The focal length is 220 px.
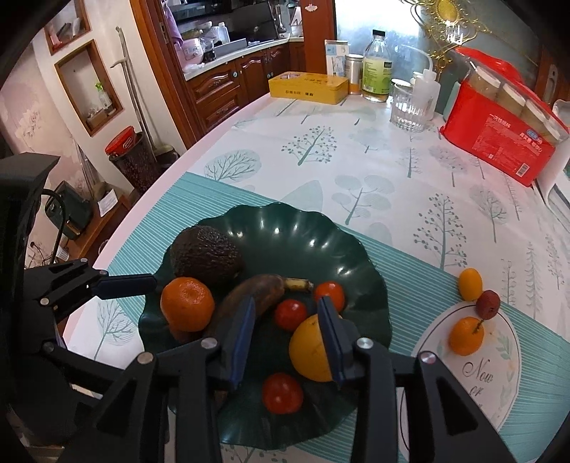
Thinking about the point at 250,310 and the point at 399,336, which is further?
the point at 399,336

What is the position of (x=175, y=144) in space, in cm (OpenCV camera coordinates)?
(-70.3, -63.8, 114.5)

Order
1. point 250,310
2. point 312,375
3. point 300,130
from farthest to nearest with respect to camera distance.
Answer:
point 300,130
point 312,375
point 250,310

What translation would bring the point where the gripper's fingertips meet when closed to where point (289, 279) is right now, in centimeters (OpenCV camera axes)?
(0.2, -0.5, 6.7)

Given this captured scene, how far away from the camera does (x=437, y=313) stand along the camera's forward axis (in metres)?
0.180

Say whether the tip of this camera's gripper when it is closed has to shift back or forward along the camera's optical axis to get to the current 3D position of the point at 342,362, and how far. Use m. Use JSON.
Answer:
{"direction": "back", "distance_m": 0.057}

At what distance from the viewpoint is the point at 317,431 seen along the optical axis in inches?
4.76

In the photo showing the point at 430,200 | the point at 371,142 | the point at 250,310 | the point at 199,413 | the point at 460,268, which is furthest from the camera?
the point at 371,142

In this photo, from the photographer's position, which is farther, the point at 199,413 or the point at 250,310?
the point at 250,310

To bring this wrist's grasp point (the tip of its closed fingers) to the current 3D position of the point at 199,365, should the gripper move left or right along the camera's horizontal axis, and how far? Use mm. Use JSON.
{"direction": "left", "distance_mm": 32}

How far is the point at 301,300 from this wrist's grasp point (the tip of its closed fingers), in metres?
0.071

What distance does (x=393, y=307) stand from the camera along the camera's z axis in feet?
0.628

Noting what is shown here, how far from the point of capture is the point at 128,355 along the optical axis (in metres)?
0.184

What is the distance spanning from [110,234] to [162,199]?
99.4 cm

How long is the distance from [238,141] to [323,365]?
371mm

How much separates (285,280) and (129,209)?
4.076 ft

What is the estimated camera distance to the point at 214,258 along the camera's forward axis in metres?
0.182

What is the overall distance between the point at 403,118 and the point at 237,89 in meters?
1.337

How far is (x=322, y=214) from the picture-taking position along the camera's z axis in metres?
0.219

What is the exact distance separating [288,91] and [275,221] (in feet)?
1.327

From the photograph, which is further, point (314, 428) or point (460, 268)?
point (460, 268)

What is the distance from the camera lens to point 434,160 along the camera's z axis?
0.296m

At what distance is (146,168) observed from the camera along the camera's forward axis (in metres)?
1.012

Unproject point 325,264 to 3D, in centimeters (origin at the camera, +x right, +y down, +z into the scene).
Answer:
(3.9, 1.9, 21.0)

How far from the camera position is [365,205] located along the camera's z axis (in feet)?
0.844

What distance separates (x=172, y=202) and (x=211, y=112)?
1171 millimetres

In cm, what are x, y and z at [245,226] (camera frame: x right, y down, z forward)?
(-4.4, -2.0, 23.5)
